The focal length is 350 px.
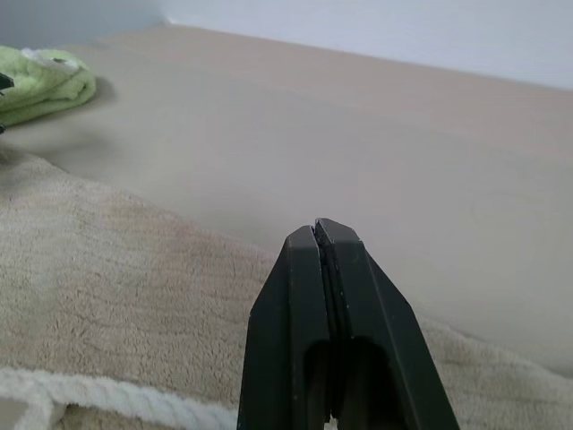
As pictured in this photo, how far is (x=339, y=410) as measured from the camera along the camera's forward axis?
0.06 m

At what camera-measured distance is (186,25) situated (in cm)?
72.3

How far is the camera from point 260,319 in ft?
0.20

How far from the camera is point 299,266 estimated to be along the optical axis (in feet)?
0.23

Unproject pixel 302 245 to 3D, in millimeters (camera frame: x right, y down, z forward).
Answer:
(4, 7, 76)

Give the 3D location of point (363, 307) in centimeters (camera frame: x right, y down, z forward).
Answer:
(1.4, 1.6, 6.2)

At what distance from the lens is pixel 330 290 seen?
2.67 inches

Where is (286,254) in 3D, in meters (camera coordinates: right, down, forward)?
(0.001, 0.009, 0.075)

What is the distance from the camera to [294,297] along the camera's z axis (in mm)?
63

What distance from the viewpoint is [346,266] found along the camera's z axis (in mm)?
69

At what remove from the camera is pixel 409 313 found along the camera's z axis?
6.4 cm

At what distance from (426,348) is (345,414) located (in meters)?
0.02

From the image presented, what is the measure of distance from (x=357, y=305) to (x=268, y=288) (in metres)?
0.02

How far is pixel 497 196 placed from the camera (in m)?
0.24

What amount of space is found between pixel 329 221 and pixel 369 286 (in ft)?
0.09
